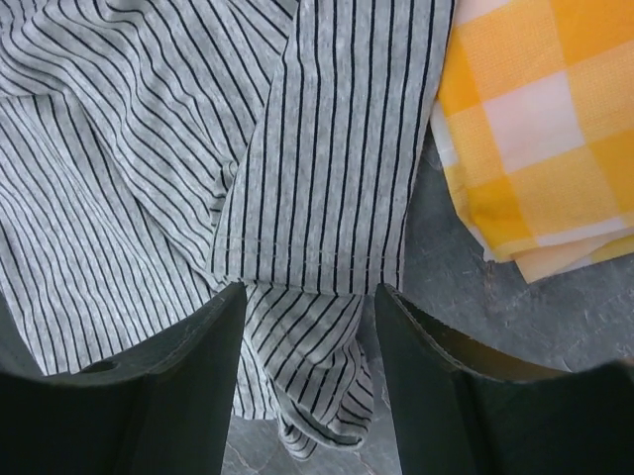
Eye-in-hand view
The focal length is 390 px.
I need to line up with the striped garment at <194, 147>. How far sideways?
(A) 0.048 m to the right
(B) 0.048 m to the left
(B)
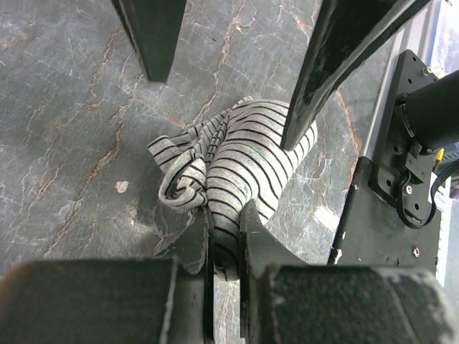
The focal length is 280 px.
I need to line up with the striped garment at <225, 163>. How far sideways? (Unit: metres)
0.002 m to the left
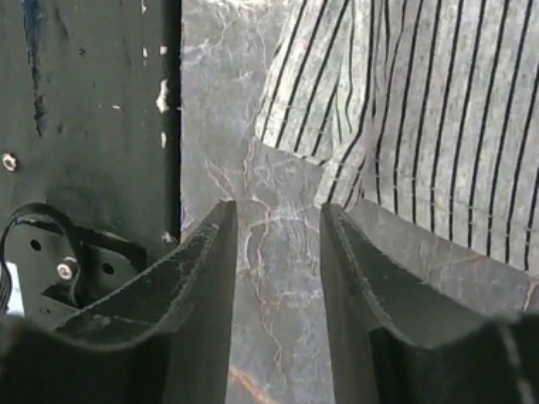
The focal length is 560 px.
I need to line up with the striped garment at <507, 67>. How far sideways?
(A) 0.068 m to the left
(B) 0.068 m to the right
(B)
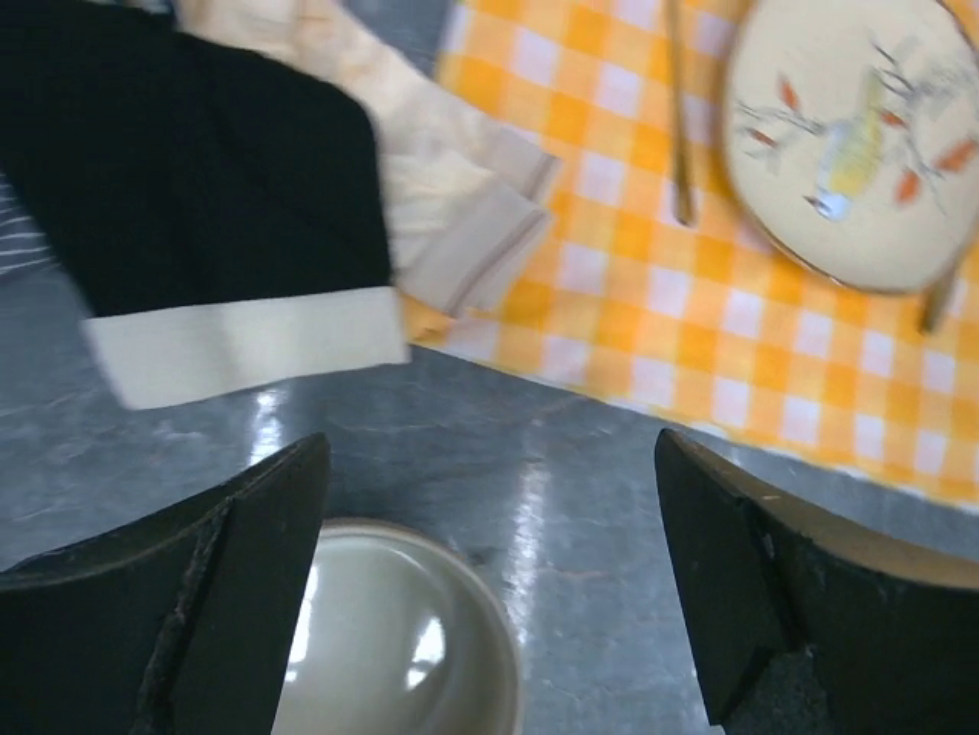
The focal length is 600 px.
I need to line up with the black ribbed cloth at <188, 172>. How far sideways?
(A) 0.111 m to the left
(B) 0.111 m to the right
(A)
